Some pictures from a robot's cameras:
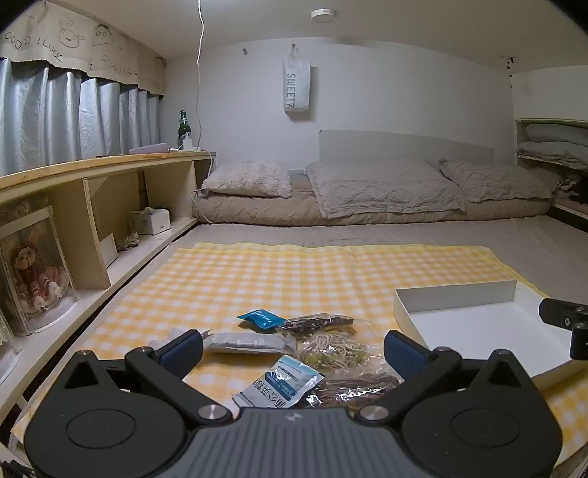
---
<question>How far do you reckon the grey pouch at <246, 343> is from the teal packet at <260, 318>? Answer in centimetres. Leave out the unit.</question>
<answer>8.7</answer>
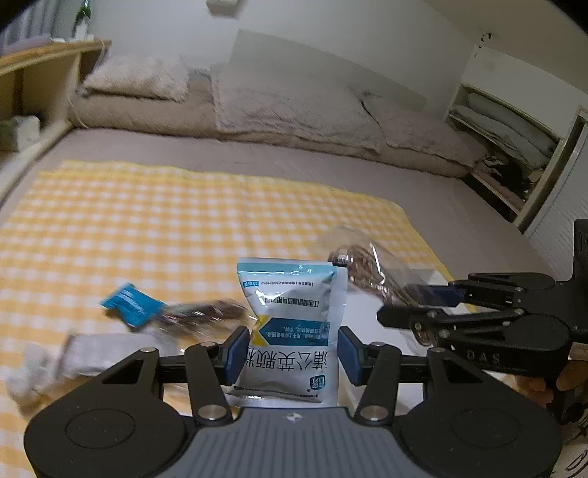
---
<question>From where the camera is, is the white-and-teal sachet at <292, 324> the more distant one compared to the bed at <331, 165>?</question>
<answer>nope</answer>
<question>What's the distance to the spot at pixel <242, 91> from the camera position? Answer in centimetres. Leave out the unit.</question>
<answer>82.5</answer>
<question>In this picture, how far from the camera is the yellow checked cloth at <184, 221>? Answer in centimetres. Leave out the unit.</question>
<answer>48.5</answer>
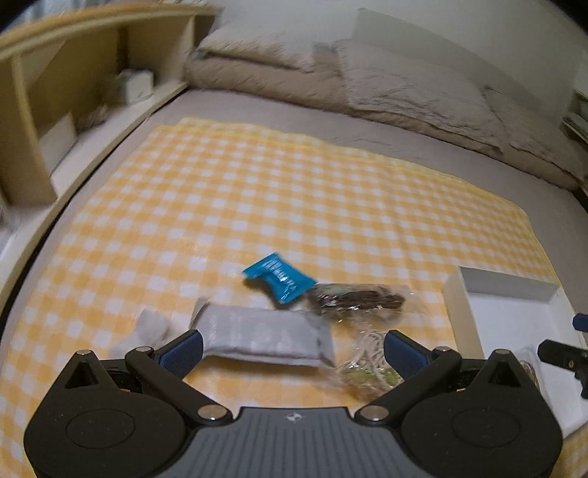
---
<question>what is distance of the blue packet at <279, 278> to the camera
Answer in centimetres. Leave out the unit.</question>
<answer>29.5</answer>
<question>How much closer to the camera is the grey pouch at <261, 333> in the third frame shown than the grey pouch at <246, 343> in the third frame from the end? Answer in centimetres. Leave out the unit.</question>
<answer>12.1</answer>
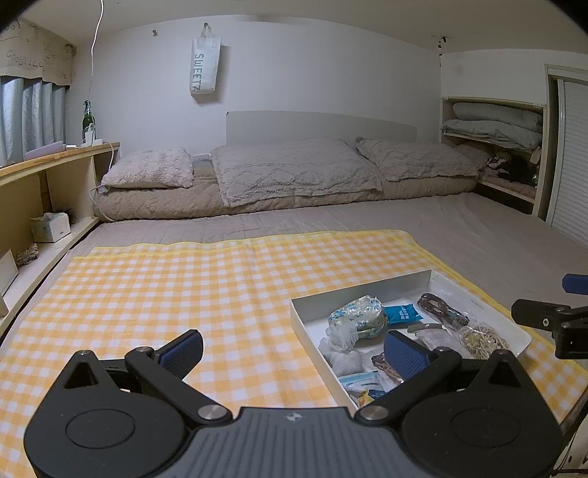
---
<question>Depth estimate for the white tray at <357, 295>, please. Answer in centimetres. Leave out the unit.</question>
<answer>47.1</answer>
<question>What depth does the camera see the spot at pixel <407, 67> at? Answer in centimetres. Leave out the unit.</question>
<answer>124.9</answer>
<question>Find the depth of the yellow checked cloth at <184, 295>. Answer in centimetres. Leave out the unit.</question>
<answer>52.3</answer>
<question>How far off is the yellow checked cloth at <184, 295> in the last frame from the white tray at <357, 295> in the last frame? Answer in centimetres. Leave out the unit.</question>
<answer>33.5</answer>
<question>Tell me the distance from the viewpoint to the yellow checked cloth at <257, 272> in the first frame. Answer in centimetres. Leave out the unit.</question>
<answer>67.7</answer>
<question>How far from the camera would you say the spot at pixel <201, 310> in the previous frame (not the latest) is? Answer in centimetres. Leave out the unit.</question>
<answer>25.6</answer>
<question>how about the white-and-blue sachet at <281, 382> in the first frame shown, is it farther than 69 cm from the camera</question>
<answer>nope</answer>
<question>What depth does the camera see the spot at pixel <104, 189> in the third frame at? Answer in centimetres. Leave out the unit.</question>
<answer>35.0</answer>
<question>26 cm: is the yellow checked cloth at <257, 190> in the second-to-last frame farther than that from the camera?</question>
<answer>yep</answer>
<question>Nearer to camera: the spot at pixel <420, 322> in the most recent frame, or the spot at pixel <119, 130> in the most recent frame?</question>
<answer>spot at pixel <420, 322> in the most recent frame</answer>
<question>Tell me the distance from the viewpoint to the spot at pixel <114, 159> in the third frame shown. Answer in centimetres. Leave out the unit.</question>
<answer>40.8</answer>
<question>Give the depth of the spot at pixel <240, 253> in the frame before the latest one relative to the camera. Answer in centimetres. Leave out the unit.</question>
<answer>33.3</answer>
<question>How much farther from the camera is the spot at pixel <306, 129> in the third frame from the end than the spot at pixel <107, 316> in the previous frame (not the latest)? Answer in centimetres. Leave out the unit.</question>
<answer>69.0</answer>
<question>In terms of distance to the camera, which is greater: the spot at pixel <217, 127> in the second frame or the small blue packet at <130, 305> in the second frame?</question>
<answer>spot at pixel <217, 127> in the second frame</answer>
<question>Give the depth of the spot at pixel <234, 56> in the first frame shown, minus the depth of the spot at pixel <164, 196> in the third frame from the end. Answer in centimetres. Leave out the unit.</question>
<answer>61.5</answer>
